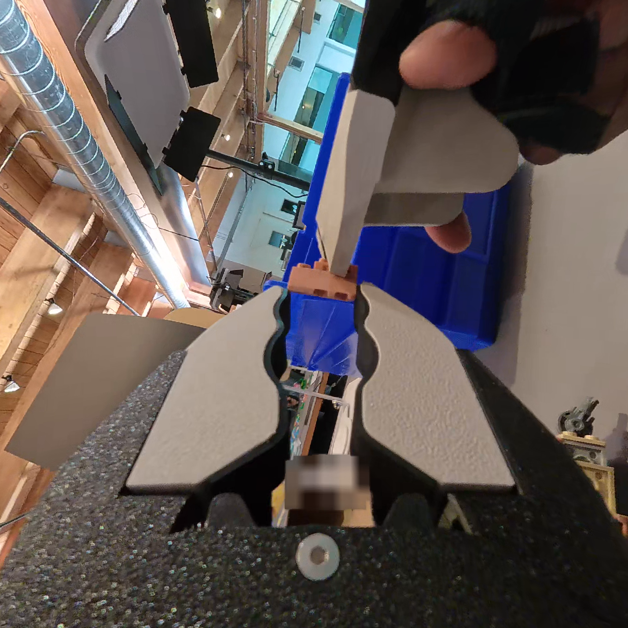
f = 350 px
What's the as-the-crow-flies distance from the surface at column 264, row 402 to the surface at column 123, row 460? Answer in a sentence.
The distance of the surface at column 264, row 402 from the surface at column 123, row 460 is about 2.9 centimetres.
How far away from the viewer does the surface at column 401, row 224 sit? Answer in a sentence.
Measured from the camera, the surface at column 401, row 224 is 15.5 centimetres away.
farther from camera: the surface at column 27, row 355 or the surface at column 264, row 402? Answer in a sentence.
Ranking the surface at column 27, row 355 and the surface at column 264, row 402 by depth, the farther comes out as the surface at column 27, row 355.
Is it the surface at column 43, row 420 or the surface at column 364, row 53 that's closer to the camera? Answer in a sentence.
Looking at the surface at column 43, row 420 and the surface at column 364, row 53, the camera sits closer to the surface at column 364, row 53.
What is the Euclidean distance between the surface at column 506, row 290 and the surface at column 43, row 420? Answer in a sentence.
Between the surface at column 506, row 290 and the surface at column 43, row 420, the distance is 76.9 centimetres.
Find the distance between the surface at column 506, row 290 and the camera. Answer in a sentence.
From where the picture was taken, the surface at column 506, row 290 is about 27.6 centimetres away.
